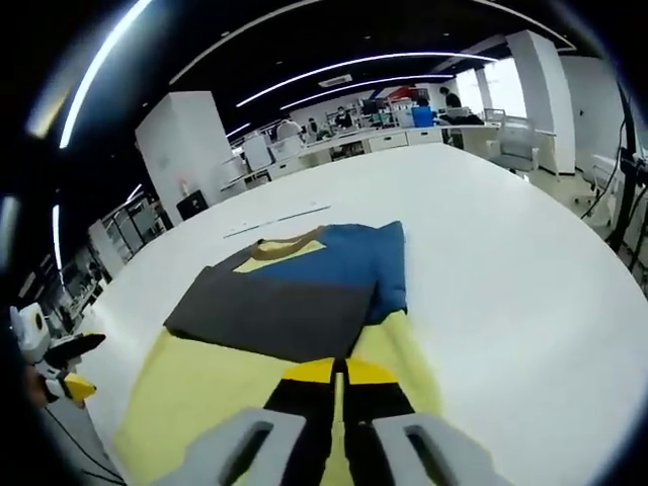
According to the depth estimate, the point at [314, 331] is 17.6 centimetres from the camera.
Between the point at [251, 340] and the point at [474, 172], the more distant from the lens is the point at [474, 172].
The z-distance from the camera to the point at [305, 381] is 8.2 centimetres.
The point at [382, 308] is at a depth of 17.3 centimetres.
